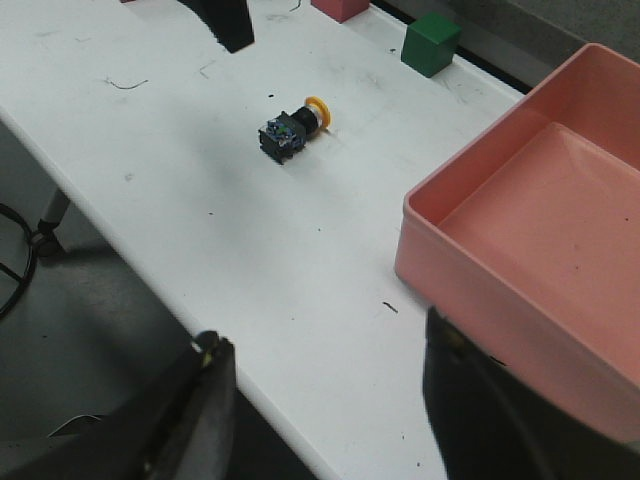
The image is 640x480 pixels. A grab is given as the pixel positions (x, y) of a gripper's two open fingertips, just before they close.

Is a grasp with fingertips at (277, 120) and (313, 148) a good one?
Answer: Yes

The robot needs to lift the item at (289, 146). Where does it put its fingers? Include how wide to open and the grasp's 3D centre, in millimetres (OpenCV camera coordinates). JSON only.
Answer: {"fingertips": [[293, 109], [334, 134]], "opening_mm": 59, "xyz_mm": [-4, -120, 553]}

